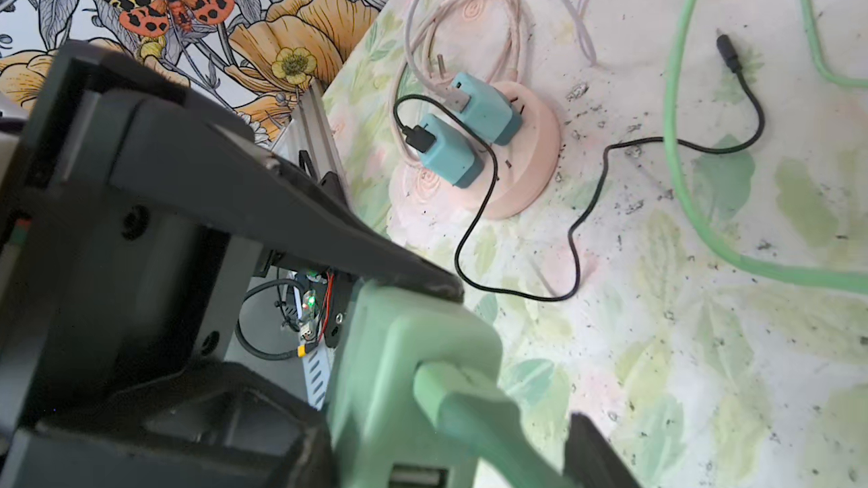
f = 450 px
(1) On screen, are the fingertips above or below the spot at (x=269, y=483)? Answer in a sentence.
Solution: In the image, the fingertips are above the spot at (x=269, y=483).
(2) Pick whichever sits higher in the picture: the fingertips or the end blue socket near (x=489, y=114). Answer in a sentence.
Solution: In the picture, the end blue socket near (x=489, y=114) appears higher than the fingertips.
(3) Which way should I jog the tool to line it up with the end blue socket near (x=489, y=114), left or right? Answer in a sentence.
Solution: Horizontally, the end blue socket near (x=489, y=114) is offset from the gripper to the right.
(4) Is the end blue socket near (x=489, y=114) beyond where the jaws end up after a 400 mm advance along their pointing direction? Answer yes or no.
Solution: no
